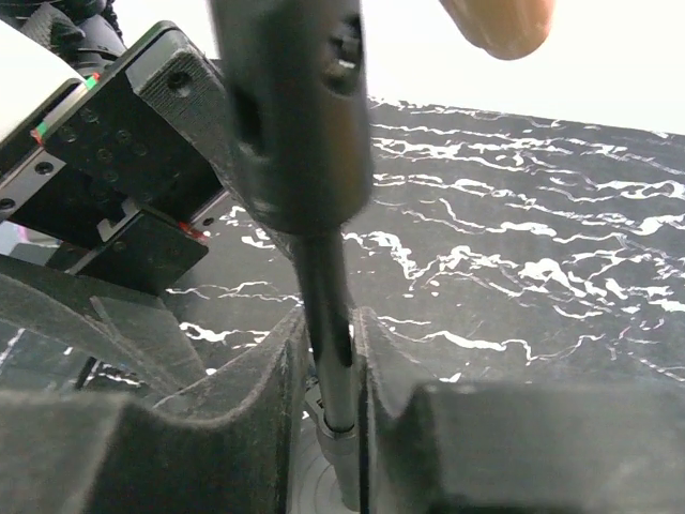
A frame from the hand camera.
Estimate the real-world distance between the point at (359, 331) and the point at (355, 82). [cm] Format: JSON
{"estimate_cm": 6.3}
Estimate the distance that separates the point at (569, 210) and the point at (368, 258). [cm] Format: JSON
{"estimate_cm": 22.2}
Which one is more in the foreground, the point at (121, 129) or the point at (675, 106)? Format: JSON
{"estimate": "point at (121, 129)"}
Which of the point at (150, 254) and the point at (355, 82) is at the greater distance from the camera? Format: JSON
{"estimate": "point at (150, 254)"}
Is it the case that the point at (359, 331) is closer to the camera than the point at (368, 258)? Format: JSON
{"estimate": true}
